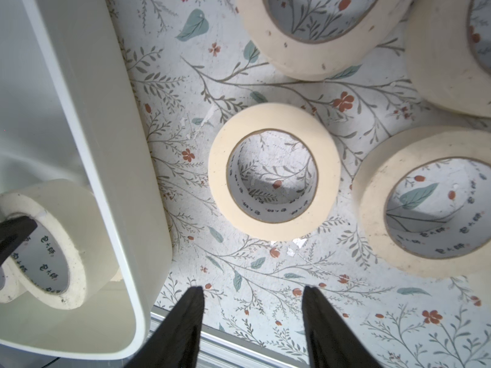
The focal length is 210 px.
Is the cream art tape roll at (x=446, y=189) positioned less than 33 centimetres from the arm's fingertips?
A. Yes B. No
A.
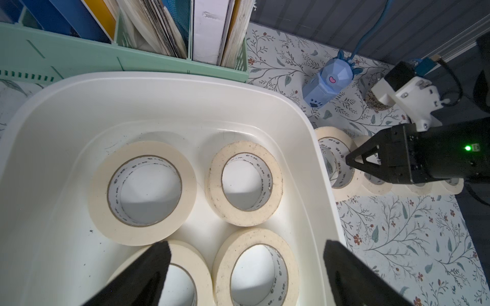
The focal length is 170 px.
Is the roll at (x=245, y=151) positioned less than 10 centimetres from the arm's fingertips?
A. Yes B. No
B.
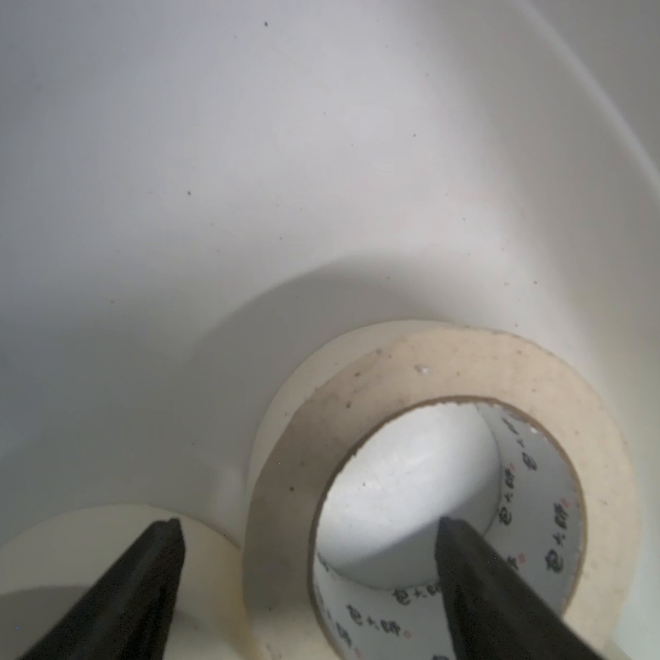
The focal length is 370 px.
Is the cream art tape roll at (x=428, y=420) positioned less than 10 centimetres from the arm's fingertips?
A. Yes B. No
A.
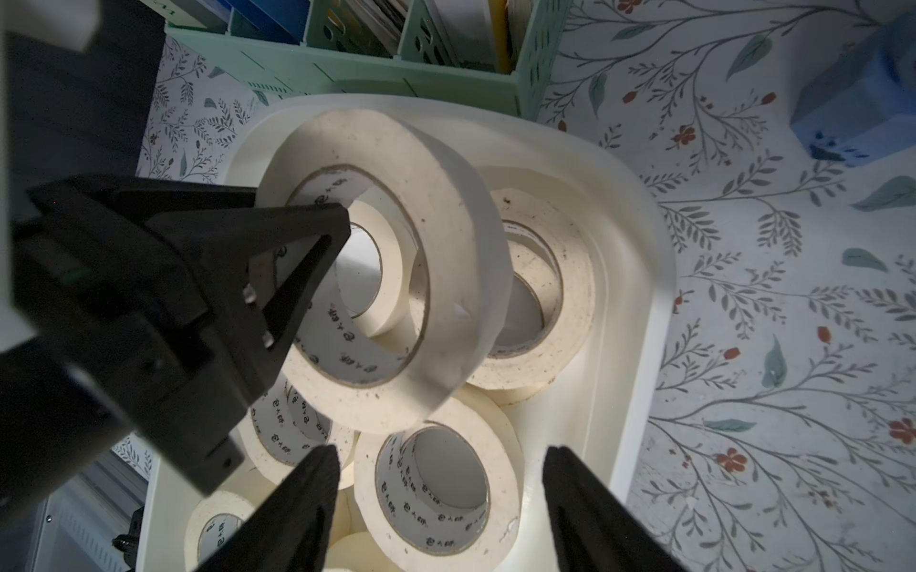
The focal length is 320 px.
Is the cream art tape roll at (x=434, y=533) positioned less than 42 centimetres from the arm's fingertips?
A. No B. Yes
B.
